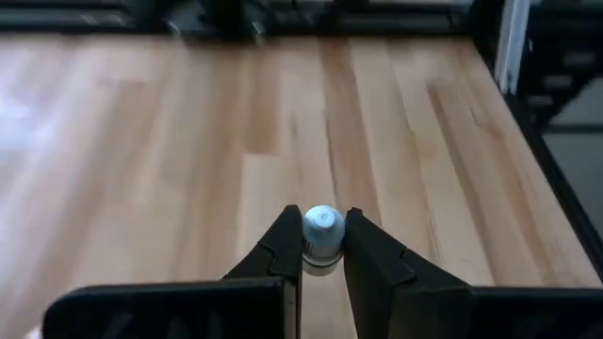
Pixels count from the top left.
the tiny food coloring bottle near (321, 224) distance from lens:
9.1 centimetres
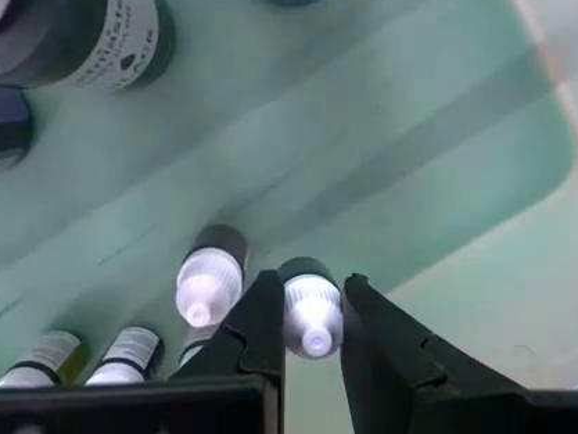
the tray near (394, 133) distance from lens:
14.5 centimetres
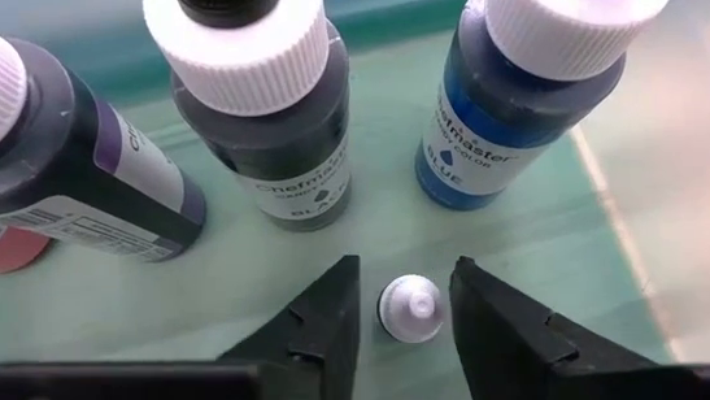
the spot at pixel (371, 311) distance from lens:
14.3 centimetres
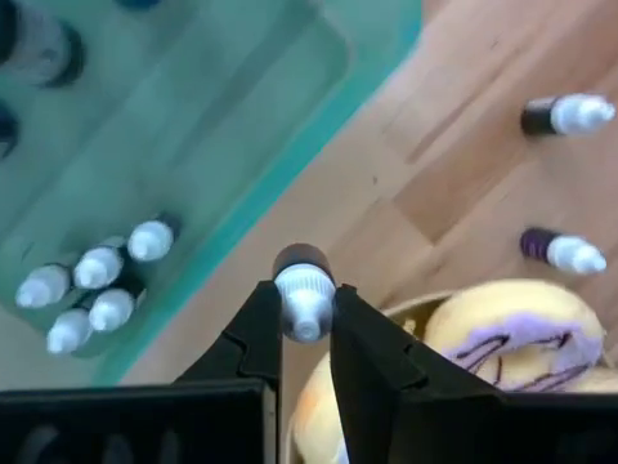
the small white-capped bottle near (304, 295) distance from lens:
9.5 centimetres
